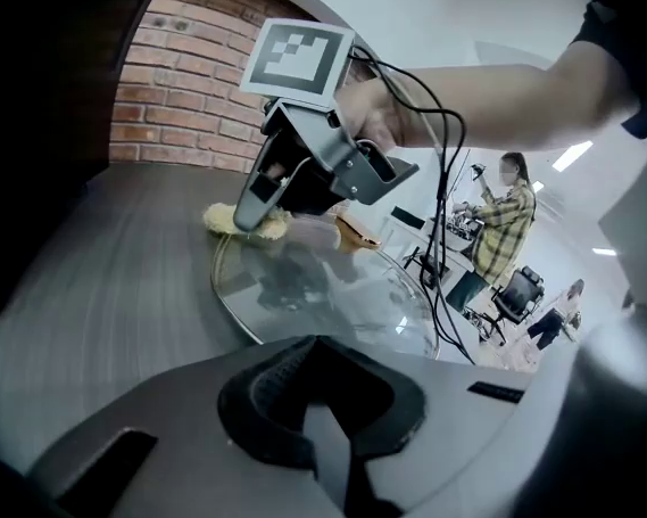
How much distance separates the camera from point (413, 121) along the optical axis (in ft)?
0.336

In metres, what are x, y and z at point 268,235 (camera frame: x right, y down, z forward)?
(-0.060, -0.026, 0.182)

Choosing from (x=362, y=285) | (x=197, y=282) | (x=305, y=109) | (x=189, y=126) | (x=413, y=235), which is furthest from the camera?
(x=413, y=235)

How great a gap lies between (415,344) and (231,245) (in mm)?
239

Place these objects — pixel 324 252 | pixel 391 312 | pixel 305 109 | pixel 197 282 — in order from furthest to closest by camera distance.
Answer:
pixel 324 252 > pixel 391 312 > pixel 197 282 > pixel 305 109

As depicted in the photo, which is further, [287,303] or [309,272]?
[309,272]

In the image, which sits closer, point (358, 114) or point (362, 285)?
point (358, 114)

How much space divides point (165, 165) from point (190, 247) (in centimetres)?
47.5

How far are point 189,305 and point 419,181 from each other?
1415mm

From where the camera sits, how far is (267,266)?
189 millimetres

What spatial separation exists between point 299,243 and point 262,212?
11.7cm

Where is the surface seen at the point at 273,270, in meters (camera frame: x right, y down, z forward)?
(-0.056, 0.013, 0.189)

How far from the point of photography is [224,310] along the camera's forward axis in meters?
0.123

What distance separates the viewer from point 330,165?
0.369ft

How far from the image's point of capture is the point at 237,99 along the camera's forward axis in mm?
397

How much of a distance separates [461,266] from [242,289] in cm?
98.3

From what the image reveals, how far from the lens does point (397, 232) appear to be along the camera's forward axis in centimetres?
104.6

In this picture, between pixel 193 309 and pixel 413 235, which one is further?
pixel 413 235

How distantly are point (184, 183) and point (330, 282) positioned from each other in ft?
1.283

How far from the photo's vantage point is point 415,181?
1.072 m

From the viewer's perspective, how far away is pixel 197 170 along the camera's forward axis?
16.45 inches

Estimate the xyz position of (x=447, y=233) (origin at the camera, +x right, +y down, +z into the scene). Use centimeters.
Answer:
(71.1, -13.7, 86.1)

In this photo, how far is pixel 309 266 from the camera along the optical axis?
0.712 feet
